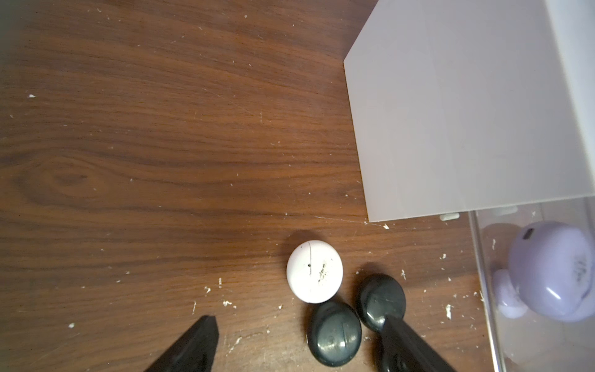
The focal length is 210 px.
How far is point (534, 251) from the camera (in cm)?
10.9
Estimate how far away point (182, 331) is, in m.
0.161
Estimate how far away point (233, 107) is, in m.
0.192
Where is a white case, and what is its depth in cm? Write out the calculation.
Location: (315, 271)
Edges: (286, 271), (342, 271)
Size in the image = 342 − 286 = 56 px
Actual size ≈ 4.8 cm
Depth = focal length × actual size / size in the image = 210 × 4.8 / 56 = 18.0 cm
